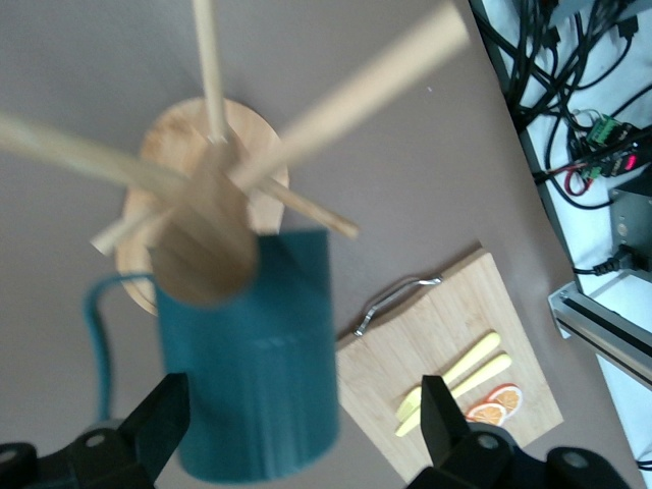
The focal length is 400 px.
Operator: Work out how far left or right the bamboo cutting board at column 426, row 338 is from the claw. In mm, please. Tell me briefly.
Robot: Best guess: 124mm to the right.
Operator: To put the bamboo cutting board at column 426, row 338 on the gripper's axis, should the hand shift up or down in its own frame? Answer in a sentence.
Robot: Move the gripper down.
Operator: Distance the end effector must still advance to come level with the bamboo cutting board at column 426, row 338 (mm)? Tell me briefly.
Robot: Around 294mm to go.
